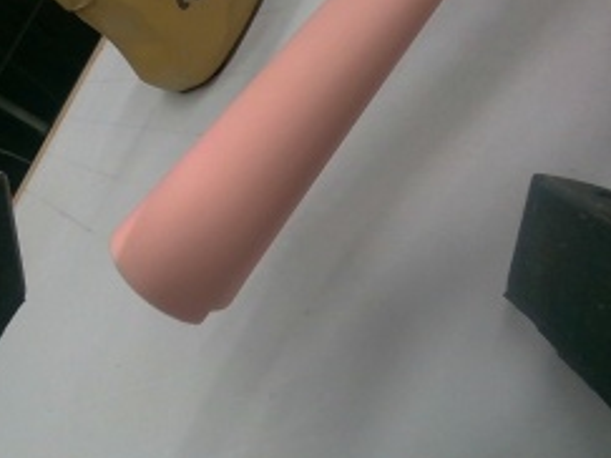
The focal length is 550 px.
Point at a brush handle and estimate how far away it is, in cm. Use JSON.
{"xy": [192, 240], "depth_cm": 10.2}
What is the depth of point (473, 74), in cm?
13.7
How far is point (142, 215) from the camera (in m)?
0.108
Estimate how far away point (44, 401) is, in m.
0.229
